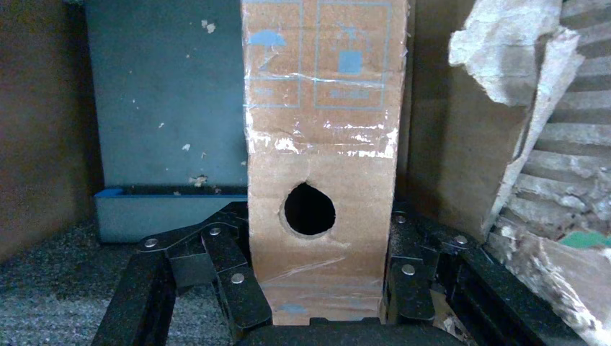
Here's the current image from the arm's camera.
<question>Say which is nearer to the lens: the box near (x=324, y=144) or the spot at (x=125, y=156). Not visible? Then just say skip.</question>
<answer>box near (x=324, y=144)</answer>
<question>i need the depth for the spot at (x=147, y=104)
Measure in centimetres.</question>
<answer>22.3</answer>
